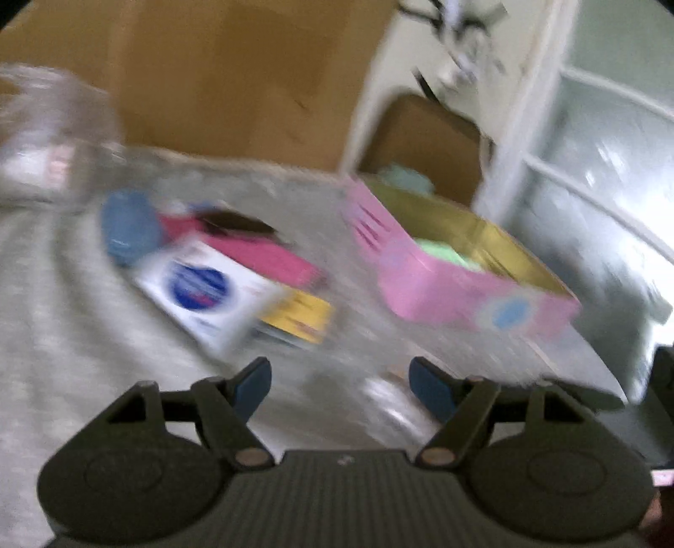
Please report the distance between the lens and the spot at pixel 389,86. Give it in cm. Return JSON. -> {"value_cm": 48}
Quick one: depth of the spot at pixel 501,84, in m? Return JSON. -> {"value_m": 0.57}
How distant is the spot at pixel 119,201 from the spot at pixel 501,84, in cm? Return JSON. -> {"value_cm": 79}
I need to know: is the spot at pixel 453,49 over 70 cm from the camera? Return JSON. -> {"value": false}
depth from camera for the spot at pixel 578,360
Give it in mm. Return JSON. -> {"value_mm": 369}
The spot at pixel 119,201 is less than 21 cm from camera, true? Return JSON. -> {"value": false}
